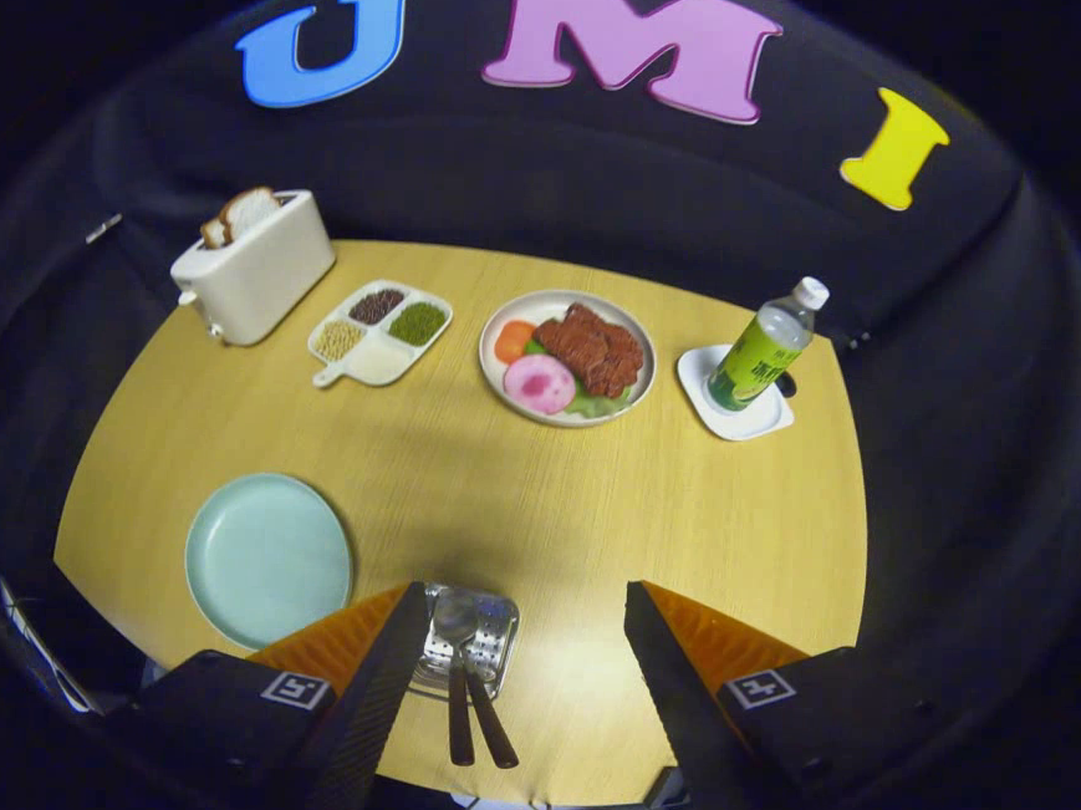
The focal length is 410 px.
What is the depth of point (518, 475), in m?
0.391
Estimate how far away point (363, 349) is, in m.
0.451
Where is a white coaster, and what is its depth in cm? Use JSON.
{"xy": [764, 417], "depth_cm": 42.0}
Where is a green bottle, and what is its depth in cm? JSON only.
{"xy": [775, 336], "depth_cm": 29.8}
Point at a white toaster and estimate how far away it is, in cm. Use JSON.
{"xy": [244, 280], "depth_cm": 37.6}
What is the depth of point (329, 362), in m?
0.434
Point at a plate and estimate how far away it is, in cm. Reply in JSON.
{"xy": [542, 305], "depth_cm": 50.0}
